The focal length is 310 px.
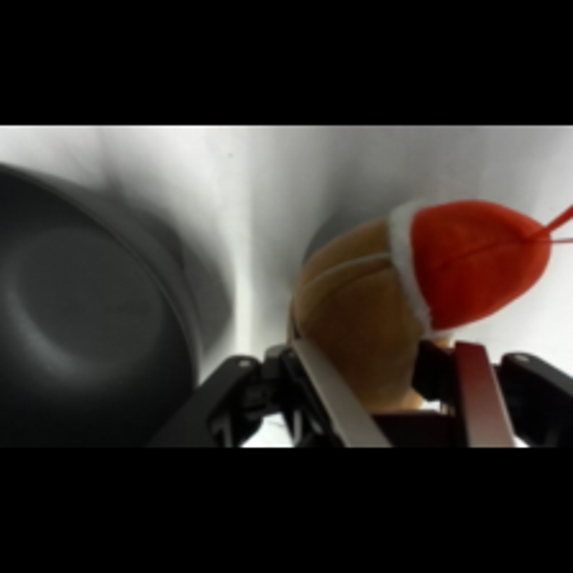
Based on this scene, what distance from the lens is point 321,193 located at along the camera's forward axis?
0.16 m

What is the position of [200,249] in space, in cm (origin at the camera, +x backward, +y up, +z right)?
(-17.1, 2.3, -4.8)

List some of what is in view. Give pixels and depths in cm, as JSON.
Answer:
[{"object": "glossy black bowl", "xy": [90, 308], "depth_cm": 18.8}, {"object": "potato", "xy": [364, 313], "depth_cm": 12.0}]

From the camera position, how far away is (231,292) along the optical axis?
18.0cm

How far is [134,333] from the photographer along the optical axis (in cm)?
19.3

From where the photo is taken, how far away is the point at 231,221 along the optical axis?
0.539ft

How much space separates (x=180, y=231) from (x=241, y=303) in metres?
0.05

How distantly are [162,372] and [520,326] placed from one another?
212mm

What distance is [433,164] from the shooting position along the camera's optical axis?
0.15 m

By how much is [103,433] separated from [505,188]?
0.26m

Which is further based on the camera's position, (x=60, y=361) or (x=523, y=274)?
(x=60, y=361)

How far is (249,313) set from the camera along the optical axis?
18.4cm

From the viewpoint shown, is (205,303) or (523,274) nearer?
(523,274)

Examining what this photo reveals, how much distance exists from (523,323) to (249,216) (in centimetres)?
16.4

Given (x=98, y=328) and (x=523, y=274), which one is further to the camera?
(x=98, y=328)

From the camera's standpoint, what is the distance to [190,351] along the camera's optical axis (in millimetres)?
122

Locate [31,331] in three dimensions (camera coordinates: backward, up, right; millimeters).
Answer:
(-195, -26, -161)

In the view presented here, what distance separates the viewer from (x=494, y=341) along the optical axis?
7.07 inches
